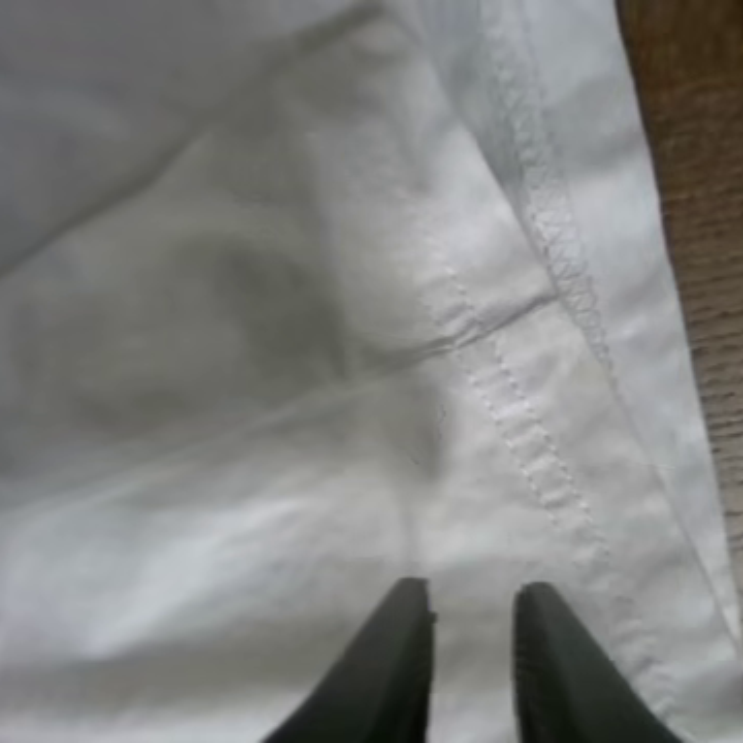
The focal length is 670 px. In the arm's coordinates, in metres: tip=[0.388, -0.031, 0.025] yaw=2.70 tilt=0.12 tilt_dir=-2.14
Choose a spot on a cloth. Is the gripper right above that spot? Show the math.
Cloth: pixel (254, 349)
Going straight down, the gripper lands at: (468, 500)
Error right in the image ≈ -0.037 m
Error up in the image ≈ 0.030 m
Image right, in the arm's axes = (cos(yaw), sin(yaw)) = (cos(2.70), sin(2.70)) = (-0.904, 0.427)
Image up, in the arm's axes = (-sin(yaw), cos(yaw)) = (-0.427, -0.904)
Move = error right × image right + error up × image up = -0.037 × (-0.904, 0.427) + 0.030 × (-0.427, -0.904) = (0.021, -0.043) m
Target = tip + move = (0.388, -0.031) + (0.021, -0.043) = (0.409, -0.074) m
Length of the move = √(0.021² + (-0.043)²) = 0.048 m
Lined up (within 0.02 m)? 0.048 ≥ 0.02, so no
